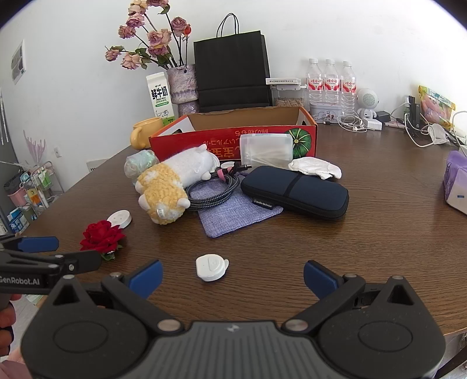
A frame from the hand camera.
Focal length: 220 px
Which arrow key, left or right, moves a cursor on this image from the small white tag located at (211, 266) toward the dark pouch?
(1) left (2) right
2
For a person facing the camera, which one is on their right, the dark pouch or the small white tag located at (211, 266)?
(1) the small white tag (2) the dark pouch
1
Which would be more likely to stick out past the edges of a small coaster if placed on it, the dark pouch or the small white tag located at (211, 266)?
(1) the dark pouch (2) the small white tag
1
If the small white tag located at (211, 266) were laid flat and centered on top of the dark pouch, would it overhang the edges?
(1) yes (2) no
2
